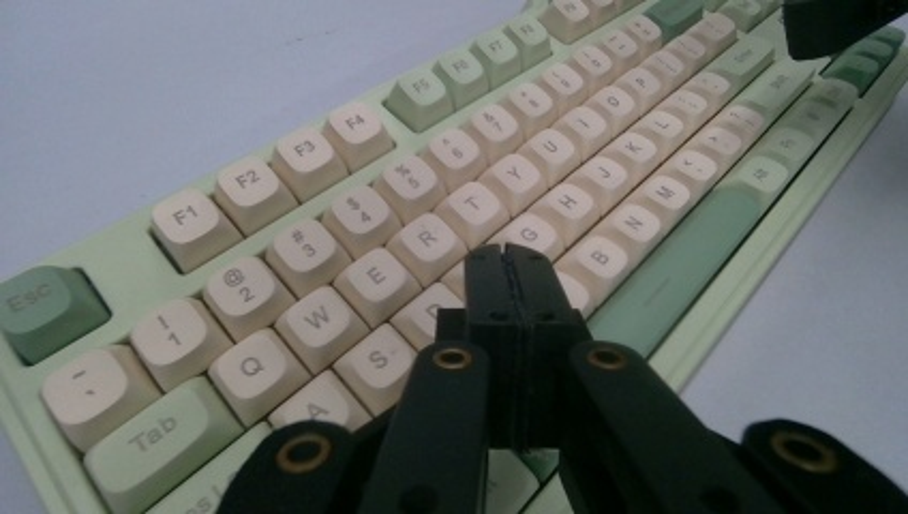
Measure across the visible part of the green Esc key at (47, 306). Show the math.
Physical size ≈ 2.0 cm
Opposite edges: (27, 273), (70, 344)
Size in the image = √((70 - 27)² + (344 - 273)²) = 83 px
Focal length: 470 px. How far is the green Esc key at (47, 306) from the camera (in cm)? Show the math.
Depth = focal length · physical size / size in the image = 470 · 2.0 / 83 = 11.3 cm
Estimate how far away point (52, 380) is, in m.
0.101
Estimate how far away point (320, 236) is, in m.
0.128
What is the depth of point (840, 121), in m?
0.192
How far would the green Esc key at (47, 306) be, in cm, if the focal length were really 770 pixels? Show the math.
Depth = focal length · physical size / size in the image = 770 · 2.0 / 83 = 18.6 cm
